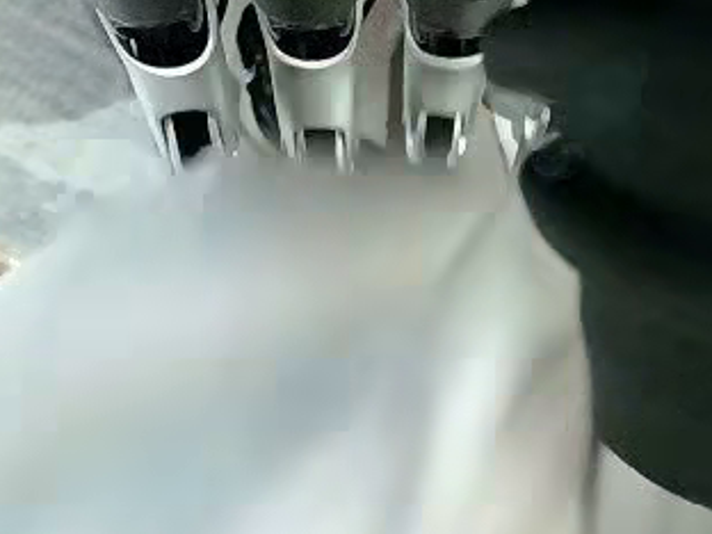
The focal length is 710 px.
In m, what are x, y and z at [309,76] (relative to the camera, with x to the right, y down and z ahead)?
(-0.008, -0.034, 0.133)

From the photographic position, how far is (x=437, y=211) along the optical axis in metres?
0.15

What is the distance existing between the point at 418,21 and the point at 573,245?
0.07 meters

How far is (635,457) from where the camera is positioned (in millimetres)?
76

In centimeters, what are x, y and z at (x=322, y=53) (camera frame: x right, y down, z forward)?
(-0.6, -3.6, 12.8)

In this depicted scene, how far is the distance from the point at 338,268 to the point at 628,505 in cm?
8.6

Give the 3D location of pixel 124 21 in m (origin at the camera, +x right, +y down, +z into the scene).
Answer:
(-0.034, -0.035, 0.109)

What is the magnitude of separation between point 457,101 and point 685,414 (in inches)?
3.13

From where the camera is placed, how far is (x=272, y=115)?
0.16 metres

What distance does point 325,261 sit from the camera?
153 mm

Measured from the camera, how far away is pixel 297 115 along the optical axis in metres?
0.14

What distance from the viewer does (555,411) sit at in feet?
0.42

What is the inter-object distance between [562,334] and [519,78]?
87mm

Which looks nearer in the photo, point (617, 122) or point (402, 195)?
point (617, 122)

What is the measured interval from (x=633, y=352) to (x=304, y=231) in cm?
9.2

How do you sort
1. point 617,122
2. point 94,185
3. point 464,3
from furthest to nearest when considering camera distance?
point 94,185 → point 464,3 → point 617,122

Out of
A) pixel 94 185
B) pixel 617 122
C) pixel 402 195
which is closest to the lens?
pixel 617 122

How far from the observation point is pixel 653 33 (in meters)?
0.05

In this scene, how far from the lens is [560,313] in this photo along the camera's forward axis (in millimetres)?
143

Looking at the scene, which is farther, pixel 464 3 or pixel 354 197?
pixel 354 197

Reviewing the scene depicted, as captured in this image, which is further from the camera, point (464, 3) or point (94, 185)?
point (94, 185)

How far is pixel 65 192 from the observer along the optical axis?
64.6cm

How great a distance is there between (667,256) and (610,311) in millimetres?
11
